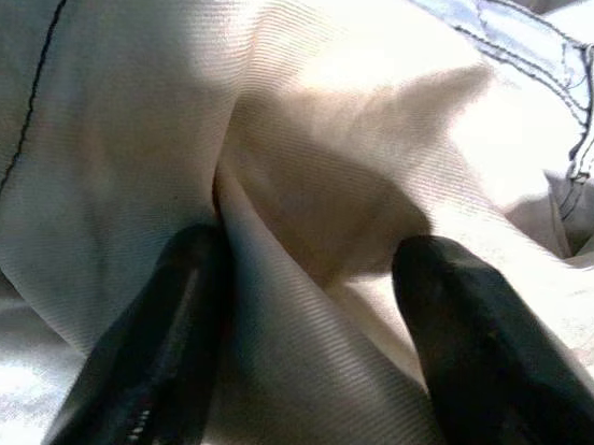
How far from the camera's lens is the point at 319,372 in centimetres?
7.3

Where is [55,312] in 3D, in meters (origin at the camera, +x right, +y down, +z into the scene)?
(-0.052, 0.019, 0.093)

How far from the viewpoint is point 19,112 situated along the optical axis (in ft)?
0.32

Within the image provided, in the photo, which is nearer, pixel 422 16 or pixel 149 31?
pixel 149 31

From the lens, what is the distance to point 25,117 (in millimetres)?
97

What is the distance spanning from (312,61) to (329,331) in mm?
58

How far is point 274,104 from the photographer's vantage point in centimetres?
9.8

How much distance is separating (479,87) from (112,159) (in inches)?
3.61

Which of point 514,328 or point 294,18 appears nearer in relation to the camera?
point 514,328

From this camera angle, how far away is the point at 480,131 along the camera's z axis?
111 mm

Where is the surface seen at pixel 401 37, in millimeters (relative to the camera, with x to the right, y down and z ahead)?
(25, -44, 103)

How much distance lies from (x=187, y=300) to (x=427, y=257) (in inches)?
1.81

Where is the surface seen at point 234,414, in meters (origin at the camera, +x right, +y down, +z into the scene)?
(-0.011, 0.034, 0.077)

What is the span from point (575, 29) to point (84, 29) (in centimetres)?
17.9

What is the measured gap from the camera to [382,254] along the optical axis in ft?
0.34

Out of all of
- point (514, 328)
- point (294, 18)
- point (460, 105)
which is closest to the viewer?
point (514, 328)

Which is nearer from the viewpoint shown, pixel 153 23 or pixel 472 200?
pixel 153 23

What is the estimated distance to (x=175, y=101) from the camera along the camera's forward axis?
0.08 m

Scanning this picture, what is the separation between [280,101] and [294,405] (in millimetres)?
63

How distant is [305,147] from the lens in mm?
104

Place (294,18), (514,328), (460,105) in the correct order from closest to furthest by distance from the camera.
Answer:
(514,328), (294,18), (460,105)

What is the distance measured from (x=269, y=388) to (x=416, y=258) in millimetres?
38

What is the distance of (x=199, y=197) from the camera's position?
0.304ft
